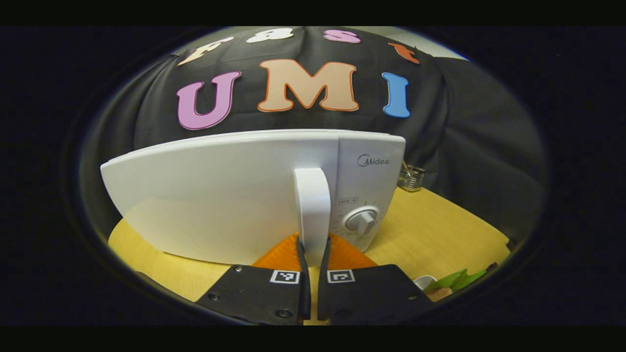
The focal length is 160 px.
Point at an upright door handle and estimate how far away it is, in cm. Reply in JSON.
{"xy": [312, 205], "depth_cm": 10.1}
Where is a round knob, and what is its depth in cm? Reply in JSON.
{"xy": [362, 221], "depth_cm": 15.4}
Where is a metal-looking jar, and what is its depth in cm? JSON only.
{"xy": [412, 177], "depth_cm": 50.5}
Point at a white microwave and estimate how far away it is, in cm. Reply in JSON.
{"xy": [234, 195], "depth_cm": 11.9}
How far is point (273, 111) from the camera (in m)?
0.49
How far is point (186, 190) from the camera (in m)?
0.11
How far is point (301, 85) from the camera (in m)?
0.47
